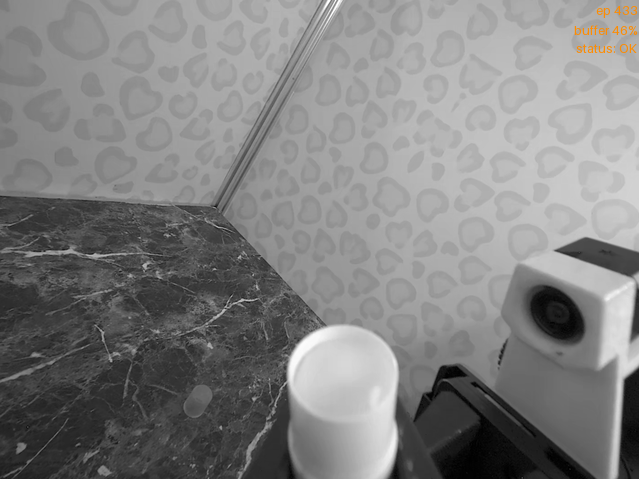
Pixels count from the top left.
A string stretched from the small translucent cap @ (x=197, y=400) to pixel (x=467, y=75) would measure 73.3 cm.
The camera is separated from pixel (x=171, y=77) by 58.3 cm.
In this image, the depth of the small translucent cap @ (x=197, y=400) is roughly 38.8 cm.
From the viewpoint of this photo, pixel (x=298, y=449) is 6.4 cm away.
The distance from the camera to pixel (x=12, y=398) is 30.3 cm.
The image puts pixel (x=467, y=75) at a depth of 62.4 cm.
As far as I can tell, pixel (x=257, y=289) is 66.7 cm from the camera.
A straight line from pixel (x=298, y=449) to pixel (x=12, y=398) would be 38.0 cm long.
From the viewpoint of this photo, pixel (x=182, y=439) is 35.6 cm away.
